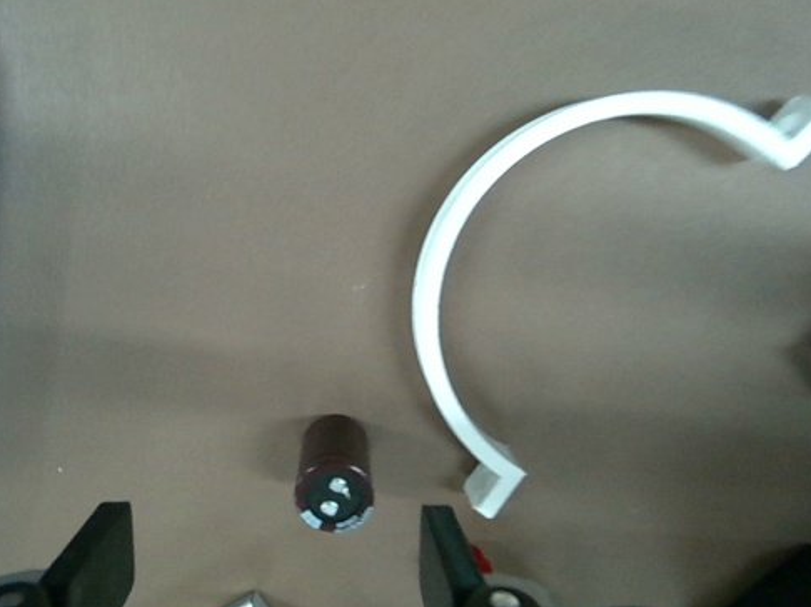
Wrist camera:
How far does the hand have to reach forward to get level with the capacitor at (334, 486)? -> 7.5 cm
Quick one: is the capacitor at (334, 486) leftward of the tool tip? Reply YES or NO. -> NO
